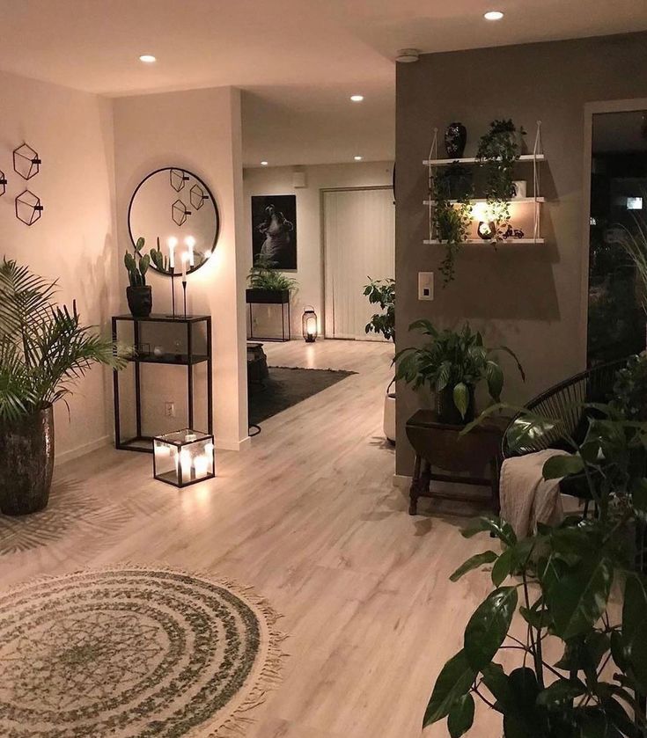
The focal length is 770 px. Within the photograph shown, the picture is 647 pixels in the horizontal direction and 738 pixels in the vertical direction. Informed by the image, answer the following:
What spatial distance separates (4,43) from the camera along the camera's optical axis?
3.66 meters

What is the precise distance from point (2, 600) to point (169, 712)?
41.8 inches

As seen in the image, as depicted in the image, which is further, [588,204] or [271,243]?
[271,243]

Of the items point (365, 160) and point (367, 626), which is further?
point (365, 160)

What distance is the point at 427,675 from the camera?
2480 millimetres

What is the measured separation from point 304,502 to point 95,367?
6.24 ft

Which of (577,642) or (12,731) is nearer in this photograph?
(577,642)

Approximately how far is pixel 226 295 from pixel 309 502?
1557 mm

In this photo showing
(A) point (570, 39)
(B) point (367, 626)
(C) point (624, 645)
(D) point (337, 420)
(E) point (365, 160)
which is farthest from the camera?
(E) point (365, 160)

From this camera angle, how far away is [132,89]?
4812 mm

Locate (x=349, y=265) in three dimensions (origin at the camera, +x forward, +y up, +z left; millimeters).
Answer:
(10062, 1360, -346)

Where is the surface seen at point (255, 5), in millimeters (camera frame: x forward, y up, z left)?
(3133, 1481, 276)

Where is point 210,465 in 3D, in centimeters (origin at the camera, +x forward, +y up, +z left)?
(455, -57, 67)

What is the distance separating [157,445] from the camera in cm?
449

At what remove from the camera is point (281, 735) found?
219 centimetres

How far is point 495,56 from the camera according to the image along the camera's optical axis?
385 centimetres

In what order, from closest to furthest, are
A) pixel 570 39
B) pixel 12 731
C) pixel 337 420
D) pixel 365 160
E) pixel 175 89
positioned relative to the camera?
1. pixel 12 731
2. pixel 570 39
3. pixel 175 89
4. pixel 337 420
5. pixel 365 160

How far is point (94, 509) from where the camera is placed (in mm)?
4008

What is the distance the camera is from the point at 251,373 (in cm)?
693

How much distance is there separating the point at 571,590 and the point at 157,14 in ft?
9.77

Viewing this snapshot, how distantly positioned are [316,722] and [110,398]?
137 inches

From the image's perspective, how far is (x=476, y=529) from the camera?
1.58 meters

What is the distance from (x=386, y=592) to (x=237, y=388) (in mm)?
2257
